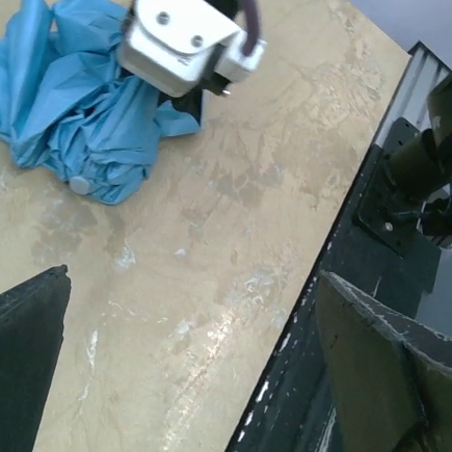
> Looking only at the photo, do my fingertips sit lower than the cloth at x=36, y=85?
Yes.
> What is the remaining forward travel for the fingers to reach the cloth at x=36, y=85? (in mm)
The cloth at x=36, y=85: 203 mm.
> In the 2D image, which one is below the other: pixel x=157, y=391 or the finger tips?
In the 2D image, pixel x=157, y=391 is below the finger tips.
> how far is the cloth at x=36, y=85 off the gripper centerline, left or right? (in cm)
My estimate is 12.3 cm left.
